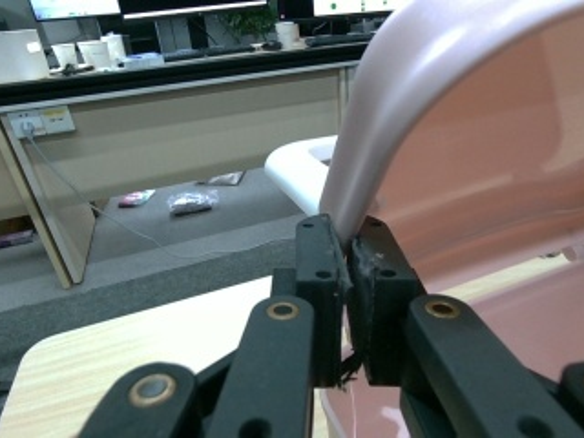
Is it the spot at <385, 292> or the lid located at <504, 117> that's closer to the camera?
the spot at <385, 292>
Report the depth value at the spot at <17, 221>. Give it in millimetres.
1911 mm
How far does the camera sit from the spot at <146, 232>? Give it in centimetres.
187.2 cm
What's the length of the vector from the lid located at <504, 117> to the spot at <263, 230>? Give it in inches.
64.4 in
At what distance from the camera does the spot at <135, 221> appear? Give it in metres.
1.980 m
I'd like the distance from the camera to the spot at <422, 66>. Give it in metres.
0.078 m
